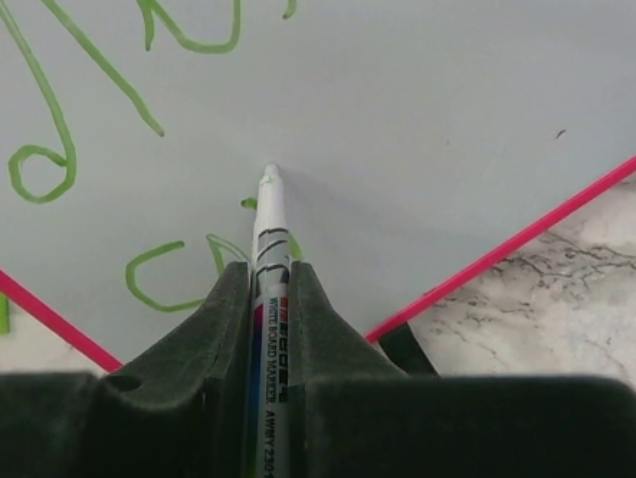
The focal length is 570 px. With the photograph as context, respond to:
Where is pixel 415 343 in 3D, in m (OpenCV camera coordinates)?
(0.038, 0.041, 0.228)

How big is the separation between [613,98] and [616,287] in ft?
0.257

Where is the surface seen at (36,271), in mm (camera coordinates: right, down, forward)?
(-93, 11, 183)

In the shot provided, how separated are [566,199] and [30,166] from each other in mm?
191

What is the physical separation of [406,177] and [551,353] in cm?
10.1

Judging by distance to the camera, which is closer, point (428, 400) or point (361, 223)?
point (428, 400)

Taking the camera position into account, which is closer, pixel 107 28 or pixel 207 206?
pixel 107 28

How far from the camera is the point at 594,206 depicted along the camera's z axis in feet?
0.791

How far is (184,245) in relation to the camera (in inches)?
7.55

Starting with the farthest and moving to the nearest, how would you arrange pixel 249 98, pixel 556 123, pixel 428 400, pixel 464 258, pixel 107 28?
pixel 464 258 > pixel 556 123 > pixel 249 98 > pixel 107 28 > pixel 428 400

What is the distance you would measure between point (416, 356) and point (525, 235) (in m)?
0.064

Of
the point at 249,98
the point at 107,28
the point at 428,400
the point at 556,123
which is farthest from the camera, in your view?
the point at 556,123

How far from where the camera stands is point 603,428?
0.035 metres

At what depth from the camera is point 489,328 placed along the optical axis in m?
0.244

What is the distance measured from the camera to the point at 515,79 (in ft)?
0.619

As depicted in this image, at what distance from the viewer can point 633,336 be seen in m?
0.230

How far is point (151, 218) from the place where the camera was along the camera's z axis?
183 mm

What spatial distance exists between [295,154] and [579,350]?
0.469ft

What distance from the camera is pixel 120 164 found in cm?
17.1

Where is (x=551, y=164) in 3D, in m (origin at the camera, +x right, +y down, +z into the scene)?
(0.086, -0.028, 0.210)

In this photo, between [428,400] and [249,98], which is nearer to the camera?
[428,400]

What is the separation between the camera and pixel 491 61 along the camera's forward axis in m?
0.183

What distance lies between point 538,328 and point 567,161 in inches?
2.81
